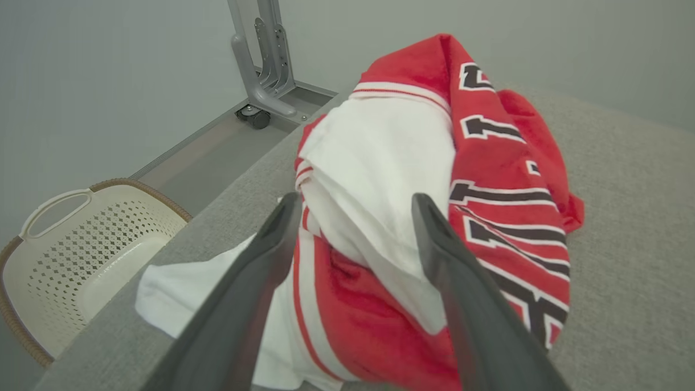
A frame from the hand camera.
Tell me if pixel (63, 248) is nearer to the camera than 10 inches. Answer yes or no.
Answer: No
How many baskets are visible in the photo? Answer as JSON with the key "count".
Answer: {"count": 1}
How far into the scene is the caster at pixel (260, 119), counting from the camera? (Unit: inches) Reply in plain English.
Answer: Somewhere near 34.2 inches.
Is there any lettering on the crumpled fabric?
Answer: Yes, there is.
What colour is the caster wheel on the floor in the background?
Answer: Black
